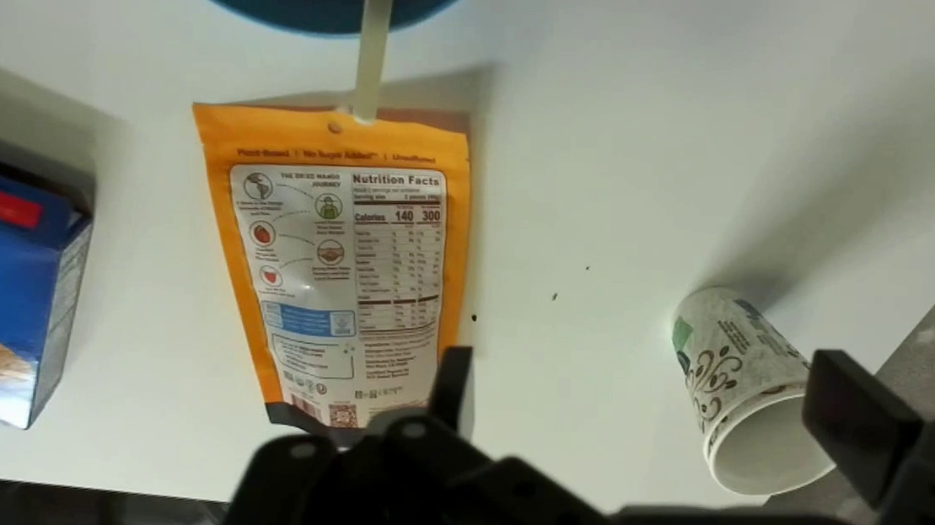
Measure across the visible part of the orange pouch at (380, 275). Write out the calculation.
Actual span ≈ 13.8 cm
Opposite edges: (228, 272), (465, 278)
Span in pixels = √((465 − 228)² + (278 − 272)²) = 237 px
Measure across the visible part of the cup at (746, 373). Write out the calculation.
Actual span ≈ 13.8 cm
Opposite edges: (722, 286), (781, 493)
Span in pixels = √((781 − 722)² + (493 − 286)²) = 215 px
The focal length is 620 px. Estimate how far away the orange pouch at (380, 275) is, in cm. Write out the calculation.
Depth = focal length × actual span ÷ span in pixels = 620 × 13.8 ÷ 237 = 36.1 cm
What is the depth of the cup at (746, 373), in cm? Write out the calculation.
Depth = focal length × actual span ÷ span in pixels = 620 × 13.8 ÷ 215 = 39.8 cm
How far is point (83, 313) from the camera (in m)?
0.385
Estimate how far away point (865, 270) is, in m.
0.440
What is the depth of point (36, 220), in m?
0.314
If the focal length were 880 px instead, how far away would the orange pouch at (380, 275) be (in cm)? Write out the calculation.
Depth = focal length × actual span ÷ span in pixels = 880 × 13.8 ÷ 237 = 51.2 cm
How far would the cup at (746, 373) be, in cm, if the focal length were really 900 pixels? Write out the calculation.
Depth = focal length × actual span ÷ span in pixels = 900 × 13.8 ÷ 215 = 57.8 cm
